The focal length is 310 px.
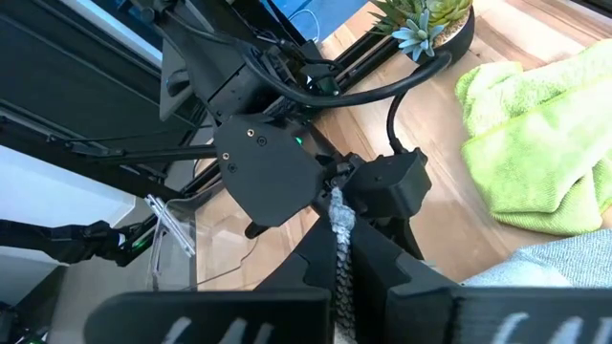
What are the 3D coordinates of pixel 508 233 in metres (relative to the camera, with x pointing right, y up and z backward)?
(0.209, -0.064, -0.322)

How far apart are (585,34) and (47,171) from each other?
3205 millimetres

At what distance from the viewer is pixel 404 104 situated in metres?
0.478

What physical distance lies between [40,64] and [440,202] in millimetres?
3249

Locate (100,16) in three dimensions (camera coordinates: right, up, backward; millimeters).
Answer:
(-1869, 1402, -2741)

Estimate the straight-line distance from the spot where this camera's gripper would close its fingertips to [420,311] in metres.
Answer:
0.065

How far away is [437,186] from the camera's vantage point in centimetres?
39.0

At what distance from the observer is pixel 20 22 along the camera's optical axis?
234.1 centimetres

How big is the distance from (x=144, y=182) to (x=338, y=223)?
0.625 metres

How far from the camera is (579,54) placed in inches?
12.72

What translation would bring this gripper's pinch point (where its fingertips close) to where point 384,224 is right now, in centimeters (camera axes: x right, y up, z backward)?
(4.7, -2.1, -12.9)

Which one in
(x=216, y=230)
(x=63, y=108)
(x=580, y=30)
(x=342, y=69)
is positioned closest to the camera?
(x=580, y=30)

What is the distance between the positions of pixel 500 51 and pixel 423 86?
0.352ft

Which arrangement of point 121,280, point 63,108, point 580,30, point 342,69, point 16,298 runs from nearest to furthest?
1. point 580,30
2. point 342,69
3. point 121,280
4. point 63,108
5. point 16,298

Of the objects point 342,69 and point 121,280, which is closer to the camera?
point 342,69

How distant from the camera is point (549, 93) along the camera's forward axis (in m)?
0.330

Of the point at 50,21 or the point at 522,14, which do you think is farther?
the point at 50,21

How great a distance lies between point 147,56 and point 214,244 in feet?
9.976

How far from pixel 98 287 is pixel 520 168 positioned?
3.128 meters

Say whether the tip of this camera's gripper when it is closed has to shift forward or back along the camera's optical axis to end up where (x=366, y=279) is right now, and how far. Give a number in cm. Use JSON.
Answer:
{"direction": "back", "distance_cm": 3.9}

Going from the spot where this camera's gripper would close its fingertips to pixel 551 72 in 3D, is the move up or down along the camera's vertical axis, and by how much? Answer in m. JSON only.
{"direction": "up", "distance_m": 0.129}

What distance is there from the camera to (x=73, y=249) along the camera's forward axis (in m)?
0.660

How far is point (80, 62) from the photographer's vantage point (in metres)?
2.595

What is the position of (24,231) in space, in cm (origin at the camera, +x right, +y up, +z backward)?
(-53.1, -10.9, -57.1)

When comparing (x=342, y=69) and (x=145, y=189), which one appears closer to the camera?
(x=342, y=69)

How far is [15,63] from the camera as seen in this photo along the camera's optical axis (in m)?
2.375

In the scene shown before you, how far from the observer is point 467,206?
0.359 metres
